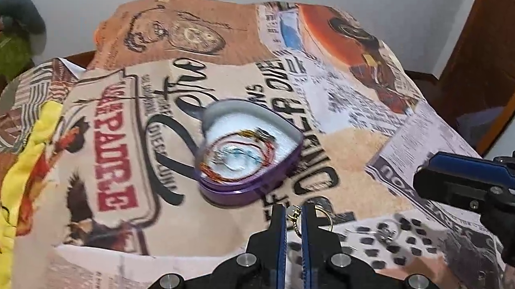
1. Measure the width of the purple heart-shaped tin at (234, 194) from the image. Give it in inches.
3.6 in
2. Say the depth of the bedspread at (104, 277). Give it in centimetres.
12.3 cm
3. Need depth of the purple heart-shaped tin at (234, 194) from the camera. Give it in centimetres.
19.8 cm
